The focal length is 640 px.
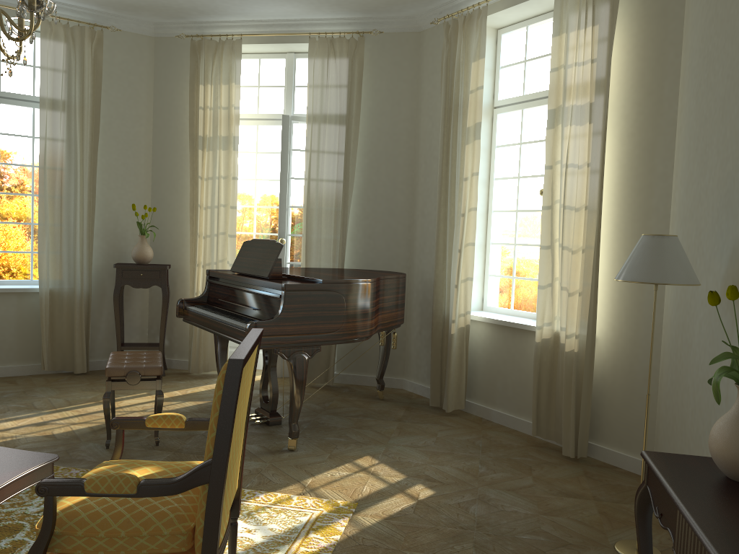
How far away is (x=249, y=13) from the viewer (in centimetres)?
618

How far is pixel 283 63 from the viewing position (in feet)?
22.3

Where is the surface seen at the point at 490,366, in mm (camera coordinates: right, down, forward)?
(1016, 749, 5377)

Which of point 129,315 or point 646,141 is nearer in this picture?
point 646,141

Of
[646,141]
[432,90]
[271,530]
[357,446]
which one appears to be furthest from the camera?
[432,90]

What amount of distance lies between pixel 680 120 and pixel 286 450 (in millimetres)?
3318

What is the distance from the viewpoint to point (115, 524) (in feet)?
6.66

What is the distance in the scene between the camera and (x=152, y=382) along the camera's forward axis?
4331 millimetres

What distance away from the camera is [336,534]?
3170mm

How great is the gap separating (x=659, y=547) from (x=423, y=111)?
168 inches

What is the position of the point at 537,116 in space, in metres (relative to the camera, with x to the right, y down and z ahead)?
(1.41, -1.35, 5.37)

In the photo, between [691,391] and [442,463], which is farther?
[442,463]

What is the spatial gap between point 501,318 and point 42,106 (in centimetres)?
466

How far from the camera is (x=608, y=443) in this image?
443 centimetres

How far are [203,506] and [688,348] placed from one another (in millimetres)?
2763

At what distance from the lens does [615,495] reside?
385cm

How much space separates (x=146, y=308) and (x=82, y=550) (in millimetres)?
5116

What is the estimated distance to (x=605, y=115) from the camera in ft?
13.9

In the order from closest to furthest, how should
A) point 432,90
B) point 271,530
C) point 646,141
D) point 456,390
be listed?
point 271,530 < point 646,141 < point 456,390 < point 432,90

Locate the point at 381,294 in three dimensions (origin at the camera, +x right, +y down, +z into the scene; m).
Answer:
(0.09, 0.14, 5.08)

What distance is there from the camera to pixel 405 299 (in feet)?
20.8

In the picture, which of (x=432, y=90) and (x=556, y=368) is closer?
(x=556, y=368)

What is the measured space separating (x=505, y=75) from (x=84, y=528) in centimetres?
495
